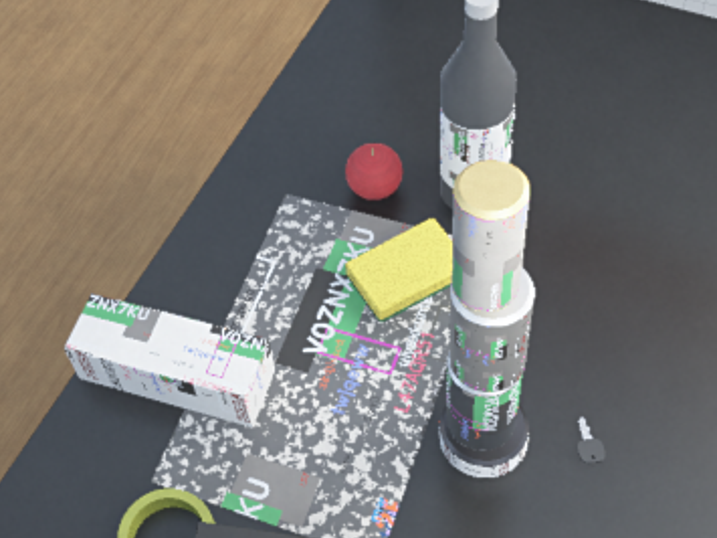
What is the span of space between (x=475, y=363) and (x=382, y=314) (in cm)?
26.5

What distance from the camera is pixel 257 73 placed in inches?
92.11

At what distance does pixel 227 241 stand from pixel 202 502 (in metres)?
0.326

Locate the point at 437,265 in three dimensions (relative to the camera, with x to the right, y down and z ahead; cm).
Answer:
(8.4, -0.4, 127.1)

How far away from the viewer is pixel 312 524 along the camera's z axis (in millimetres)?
1147

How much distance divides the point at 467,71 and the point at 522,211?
356mm

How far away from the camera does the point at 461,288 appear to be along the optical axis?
92.8cm

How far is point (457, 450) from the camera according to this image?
1146mm

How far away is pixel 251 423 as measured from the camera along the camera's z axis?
119.8cm

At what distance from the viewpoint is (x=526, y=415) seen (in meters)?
1.167

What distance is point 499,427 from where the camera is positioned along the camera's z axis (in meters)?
1.105

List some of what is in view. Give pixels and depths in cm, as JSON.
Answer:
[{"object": "sponge", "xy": [402, 270], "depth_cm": 127.1}, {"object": "can", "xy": [489, 233], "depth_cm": 84.9}, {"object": "bottle", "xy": [475, 94], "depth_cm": 117.4}]

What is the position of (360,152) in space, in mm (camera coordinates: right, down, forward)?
(2, -131, 1323)

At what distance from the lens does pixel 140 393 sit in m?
1.226
